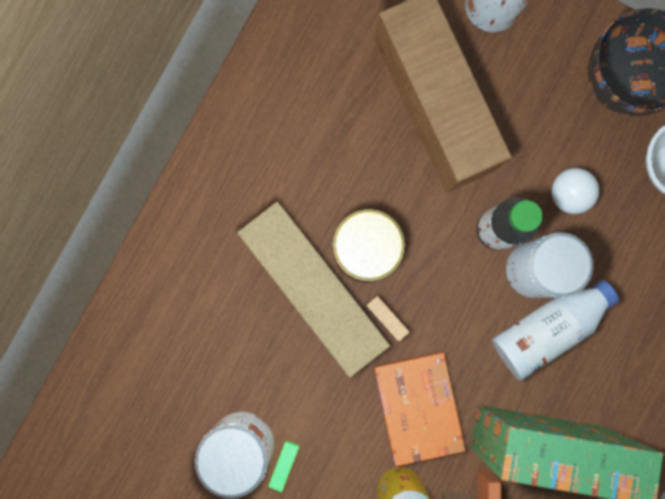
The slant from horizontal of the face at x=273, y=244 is 0°.
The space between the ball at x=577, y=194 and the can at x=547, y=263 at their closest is 3.9cm.
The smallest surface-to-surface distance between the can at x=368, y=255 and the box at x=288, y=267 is 0.9cm.
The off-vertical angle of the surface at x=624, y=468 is 90°.
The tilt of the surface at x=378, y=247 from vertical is 90°.
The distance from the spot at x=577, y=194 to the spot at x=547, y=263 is 12.0cm.
